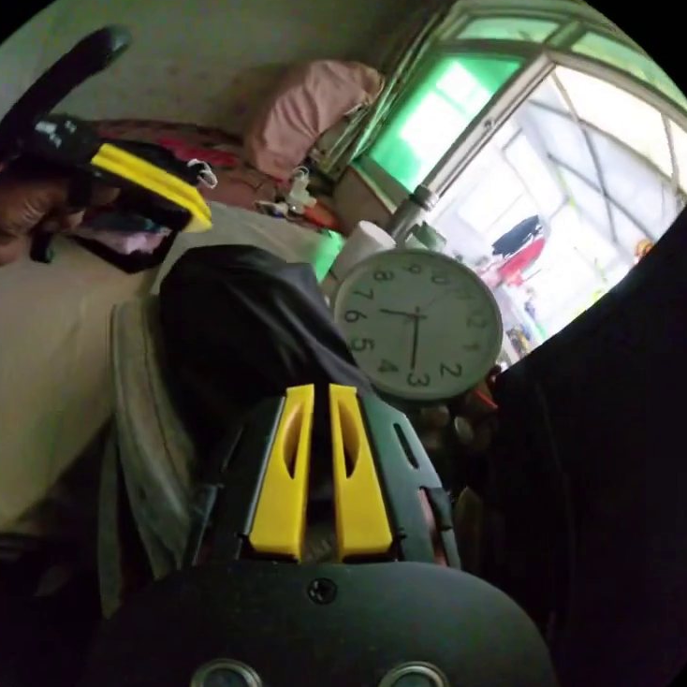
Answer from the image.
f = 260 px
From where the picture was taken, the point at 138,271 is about 49 centimetres away.
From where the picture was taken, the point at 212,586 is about 3 centimetres away.
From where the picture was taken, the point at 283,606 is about 3 centimetres away.
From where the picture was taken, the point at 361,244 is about 63 centimetres away.
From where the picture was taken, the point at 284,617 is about 3 centimetres away.
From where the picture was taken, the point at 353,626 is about 3 centimetres away.
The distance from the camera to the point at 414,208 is 69 centimetres.
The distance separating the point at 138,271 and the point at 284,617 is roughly 70 centimetres.
